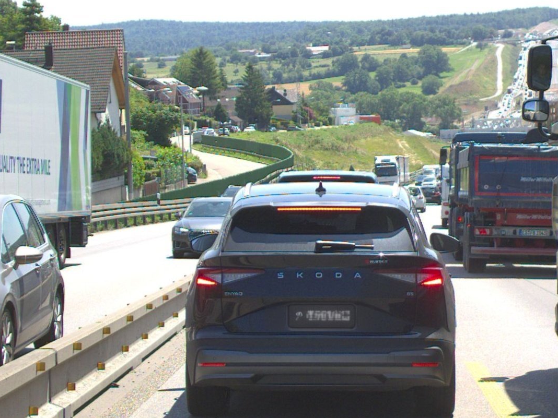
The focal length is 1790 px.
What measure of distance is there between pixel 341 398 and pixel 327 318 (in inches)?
23.2

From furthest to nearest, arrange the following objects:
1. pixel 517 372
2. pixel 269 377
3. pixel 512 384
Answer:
pixel 517 372
pixel 512 384
pixel 269 377

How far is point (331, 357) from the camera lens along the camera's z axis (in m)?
11.1

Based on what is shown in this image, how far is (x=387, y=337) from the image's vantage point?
36.5 feet

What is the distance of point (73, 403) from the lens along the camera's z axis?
39.7ft

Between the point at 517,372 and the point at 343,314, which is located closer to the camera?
the point at 343,314

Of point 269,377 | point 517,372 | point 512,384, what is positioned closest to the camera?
point 269,377

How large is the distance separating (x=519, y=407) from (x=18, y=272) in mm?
4830

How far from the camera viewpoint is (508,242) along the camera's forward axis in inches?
1359

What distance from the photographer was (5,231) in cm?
1709

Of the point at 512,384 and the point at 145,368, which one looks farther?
the point at 145,368

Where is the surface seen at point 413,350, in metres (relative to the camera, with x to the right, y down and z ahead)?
(0.83, 0.87, 11.07)

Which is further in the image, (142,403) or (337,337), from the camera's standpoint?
(142,403)

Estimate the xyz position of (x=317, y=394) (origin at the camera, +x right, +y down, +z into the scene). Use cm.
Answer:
(24, 116, 1126)

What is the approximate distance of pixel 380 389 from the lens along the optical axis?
11.2 metres

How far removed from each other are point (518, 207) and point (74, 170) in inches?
355

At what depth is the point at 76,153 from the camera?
1431 inches

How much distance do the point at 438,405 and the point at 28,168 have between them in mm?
21097

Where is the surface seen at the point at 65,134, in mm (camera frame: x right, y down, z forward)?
(-4181, -1441, 35131)

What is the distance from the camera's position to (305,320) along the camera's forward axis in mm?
11132

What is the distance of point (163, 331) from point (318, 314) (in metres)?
6.06

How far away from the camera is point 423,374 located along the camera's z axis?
10.7 meters

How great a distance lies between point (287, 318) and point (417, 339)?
2.87 ft
